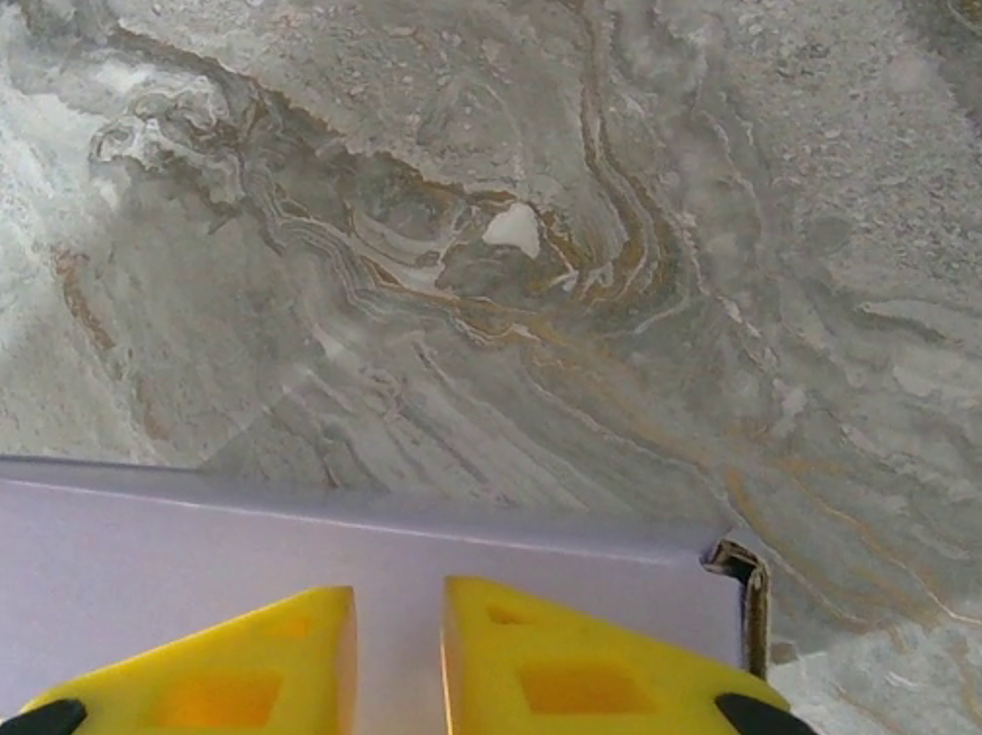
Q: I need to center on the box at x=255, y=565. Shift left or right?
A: left
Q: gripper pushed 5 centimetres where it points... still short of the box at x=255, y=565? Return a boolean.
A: false
